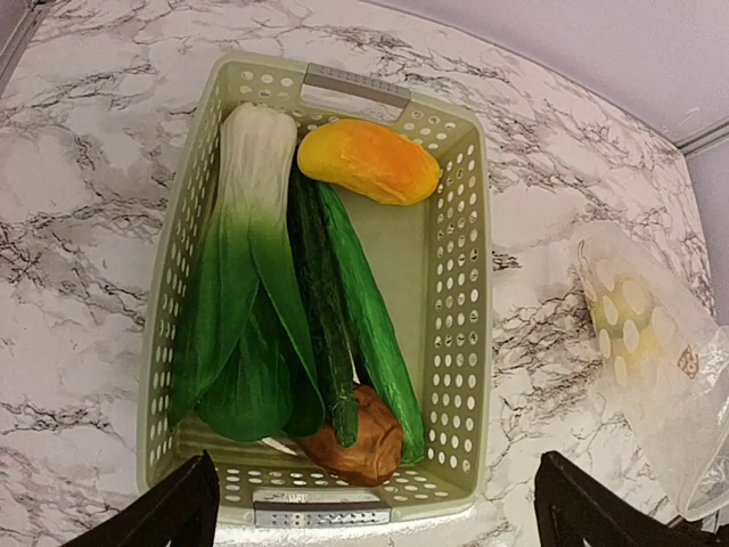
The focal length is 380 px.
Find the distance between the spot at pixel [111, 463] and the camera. approx. 0.218 m
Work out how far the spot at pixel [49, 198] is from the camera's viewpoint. approx. 0.237 m
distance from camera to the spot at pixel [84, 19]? approx. 0.267 m
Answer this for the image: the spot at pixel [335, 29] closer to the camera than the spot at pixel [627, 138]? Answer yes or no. yes
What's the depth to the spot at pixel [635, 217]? approx. 0.477 m
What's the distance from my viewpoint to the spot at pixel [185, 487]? approx. 0.076 m
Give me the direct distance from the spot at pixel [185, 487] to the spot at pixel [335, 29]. approx. 0.435 m
